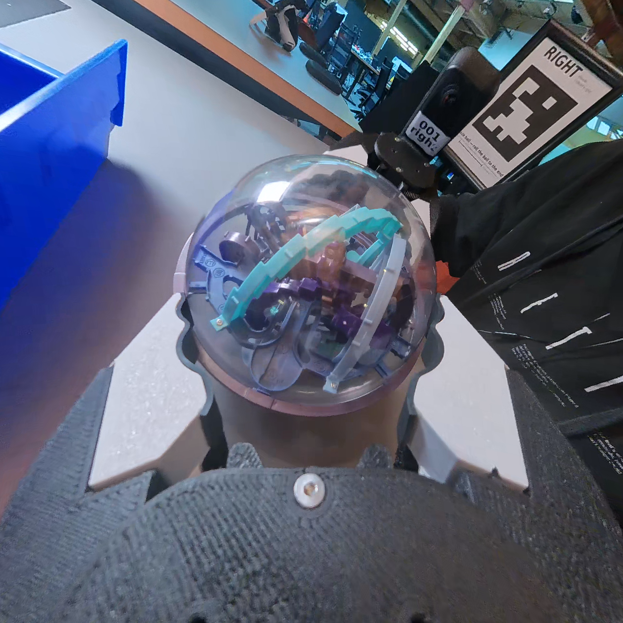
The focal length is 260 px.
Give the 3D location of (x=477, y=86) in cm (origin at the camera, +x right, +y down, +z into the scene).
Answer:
(12.7, -17.1, 19.9)

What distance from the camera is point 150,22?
1.668 ft

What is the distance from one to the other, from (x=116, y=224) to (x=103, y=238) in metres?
0.021

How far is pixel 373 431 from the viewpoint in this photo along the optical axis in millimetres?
238

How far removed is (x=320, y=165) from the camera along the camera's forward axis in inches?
5.43

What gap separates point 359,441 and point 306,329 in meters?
0.151

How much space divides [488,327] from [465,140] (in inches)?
26.78

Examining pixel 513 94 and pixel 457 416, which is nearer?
pixel 457 416

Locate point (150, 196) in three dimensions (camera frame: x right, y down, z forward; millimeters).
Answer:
(-163, -117, 264)

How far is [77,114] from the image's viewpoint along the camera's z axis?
0.165m

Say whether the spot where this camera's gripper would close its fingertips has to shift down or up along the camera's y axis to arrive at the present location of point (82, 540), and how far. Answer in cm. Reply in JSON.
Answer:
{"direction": "down", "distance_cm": 5.5}

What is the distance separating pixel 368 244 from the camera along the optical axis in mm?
128

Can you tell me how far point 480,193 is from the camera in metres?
0.438

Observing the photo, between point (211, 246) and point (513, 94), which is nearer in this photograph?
point (211, 246)

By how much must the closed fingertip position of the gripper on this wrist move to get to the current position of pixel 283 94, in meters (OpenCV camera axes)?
(-0.065, -0.483, 0.447)

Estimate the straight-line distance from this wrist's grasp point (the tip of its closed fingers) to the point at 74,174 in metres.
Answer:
0.201

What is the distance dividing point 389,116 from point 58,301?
1371mm

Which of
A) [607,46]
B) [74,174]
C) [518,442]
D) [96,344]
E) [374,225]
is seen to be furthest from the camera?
[607,46]

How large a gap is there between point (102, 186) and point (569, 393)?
0.476m

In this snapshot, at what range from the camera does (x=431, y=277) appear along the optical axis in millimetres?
136

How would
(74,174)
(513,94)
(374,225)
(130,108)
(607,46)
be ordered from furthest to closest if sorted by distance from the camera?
1. (607,46)
2. (513,94)
3. (130,108)
4. (74,174)
5. (374,225)

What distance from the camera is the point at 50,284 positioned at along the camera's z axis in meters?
0.173

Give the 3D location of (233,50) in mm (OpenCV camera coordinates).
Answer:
(-159, -534, 536)

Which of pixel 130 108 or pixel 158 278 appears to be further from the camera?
pixel 130 108

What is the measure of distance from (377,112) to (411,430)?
59.73 inches

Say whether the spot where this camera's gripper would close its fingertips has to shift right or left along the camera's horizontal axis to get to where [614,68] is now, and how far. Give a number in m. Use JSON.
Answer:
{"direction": "right", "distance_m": 0.636}

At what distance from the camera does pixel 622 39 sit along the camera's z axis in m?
4.082
